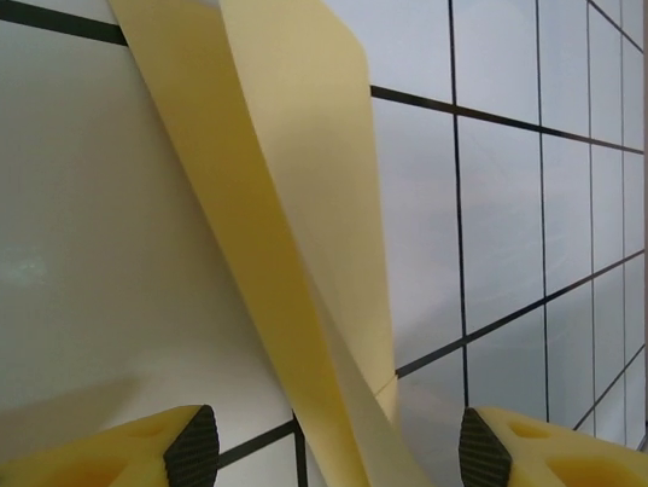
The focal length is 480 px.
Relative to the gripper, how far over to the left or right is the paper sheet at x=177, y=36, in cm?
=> Left 3.6 cm
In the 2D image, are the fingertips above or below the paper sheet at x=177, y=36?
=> Below
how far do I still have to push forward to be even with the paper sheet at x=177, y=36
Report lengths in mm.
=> 47 mm
